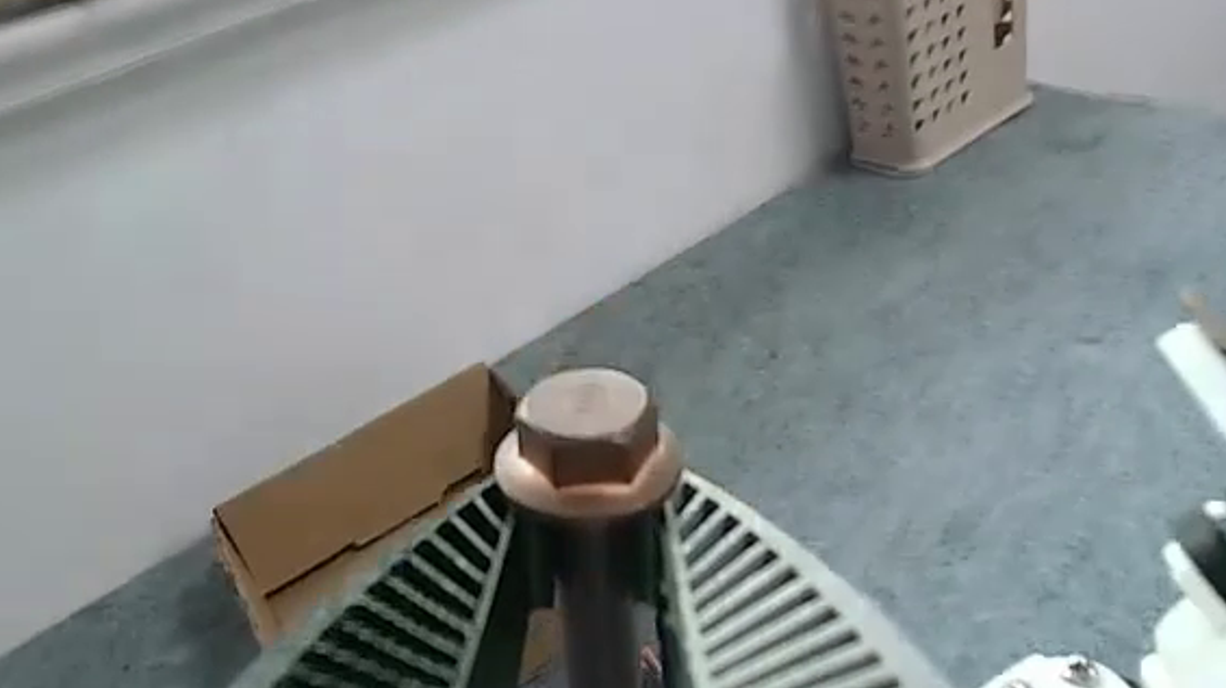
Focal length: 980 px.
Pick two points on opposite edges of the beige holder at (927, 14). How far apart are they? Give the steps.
Actual span ≈ 14.0 cm
Edge pixels: (837, 49), (1025, 17)
Apparent span = √((1025 - 837)² + (49 - 17)²) = 191 px
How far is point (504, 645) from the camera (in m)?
0.106
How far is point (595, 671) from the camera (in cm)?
13.3
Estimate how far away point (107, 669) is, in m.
0.466
